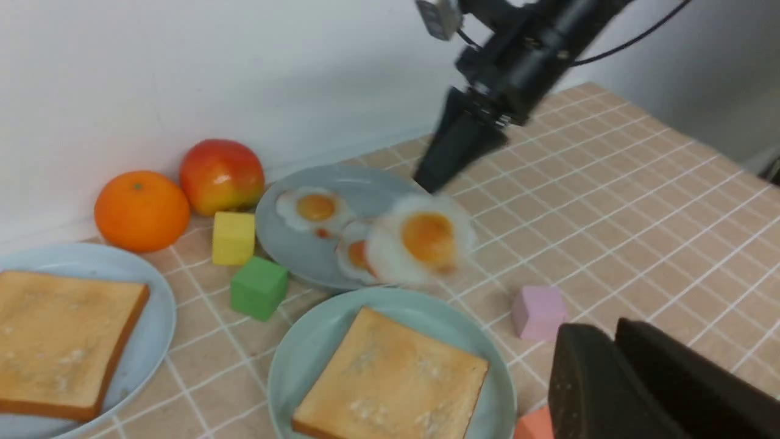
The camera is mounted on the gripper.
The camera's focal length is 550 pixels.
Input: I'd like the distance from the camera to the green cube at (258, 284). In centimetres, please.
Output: 45.4 centimetres
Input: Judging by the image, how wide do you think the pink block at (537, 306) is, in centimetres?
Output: 4.7 centimetres
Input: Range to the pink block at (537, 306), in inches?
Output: 18.8 inches
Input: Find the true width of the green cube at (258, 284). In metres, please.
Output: 0.048 metres
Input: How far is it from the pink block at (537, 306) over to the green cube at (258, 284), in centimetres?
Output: 23.8 centimetres
